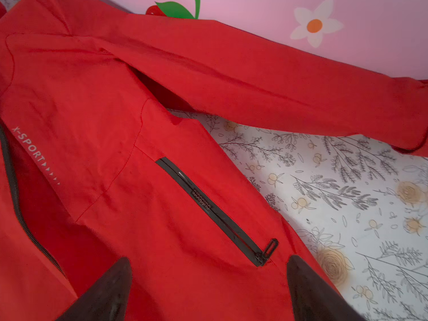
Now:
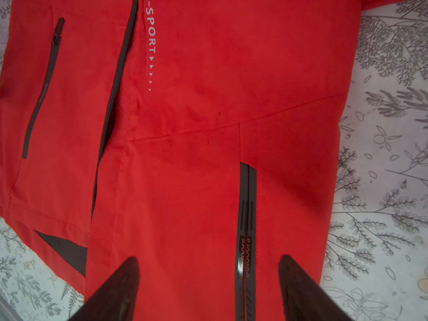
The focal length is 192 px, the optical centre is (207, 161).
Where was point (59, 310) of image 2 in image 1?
out of view
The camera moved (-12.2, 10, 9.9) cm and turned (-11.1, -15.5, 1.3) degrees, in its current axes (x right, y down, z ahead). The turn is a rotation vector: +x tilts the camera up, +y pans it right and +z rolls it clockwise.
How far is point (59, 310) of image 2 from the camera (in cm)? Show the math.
In image 1: out of view, so can't triangulate
Estimated depth ~ 27.3 cm
